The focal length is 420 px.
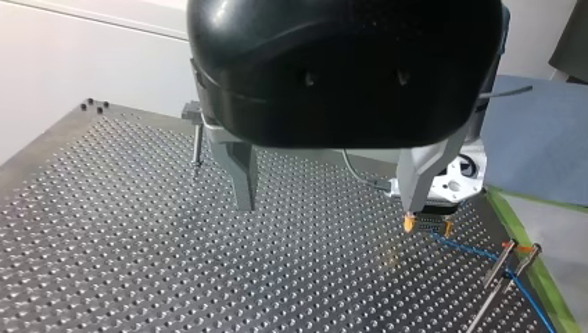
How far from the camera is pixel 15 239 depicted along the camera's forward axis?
19.50 inches

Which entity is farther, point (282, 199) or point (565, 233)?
point (565, 233)

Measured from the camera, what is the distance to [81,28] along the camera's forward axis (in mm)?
1201

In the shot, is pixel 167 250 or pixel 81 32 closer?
pixel 167 250

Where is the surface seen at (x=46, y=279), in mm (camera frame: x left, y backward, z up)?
(273, -457, -108)

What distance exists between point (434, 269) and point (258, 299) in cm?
27.2

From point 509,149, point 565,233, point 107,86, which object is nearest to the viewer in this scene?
point 565,233

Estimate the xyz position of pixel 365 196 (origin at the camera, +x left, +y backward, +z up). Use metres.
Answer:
(-0.119, -0.749, -0.030)

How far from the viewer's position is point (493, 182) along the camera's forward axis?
0.95m

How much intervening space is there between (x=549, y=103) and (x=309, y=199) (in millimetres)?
846

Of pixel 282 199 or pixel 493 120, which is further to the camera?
pixel 493 120

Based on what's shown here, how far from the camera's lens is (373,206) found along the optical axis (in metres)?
0.73

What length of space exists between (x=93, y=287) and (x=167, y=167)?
26.4cm

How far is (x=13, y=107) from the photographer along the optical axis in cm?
134.2

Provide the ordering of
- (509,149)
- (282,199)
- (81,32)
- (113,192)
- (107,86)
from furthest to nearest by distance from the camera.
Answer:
(107,86) > (81,32) > (509,149) > (282,199) > (113,192)

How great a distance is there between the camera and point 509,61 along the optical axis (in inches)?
54.85

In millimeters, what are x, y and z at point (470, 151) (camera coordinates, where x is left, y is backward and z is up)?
(-198, -487, 32)

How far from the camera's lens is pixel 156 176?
65.9cm

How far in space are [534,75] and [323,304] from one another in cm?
128.5

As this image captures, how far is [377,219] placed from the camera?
2.279 feet

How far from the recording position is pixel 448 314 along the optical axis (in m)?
0.54

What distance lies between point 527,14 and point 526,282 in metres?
1.02

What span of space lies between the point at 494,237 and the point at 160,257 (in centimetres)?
54.5
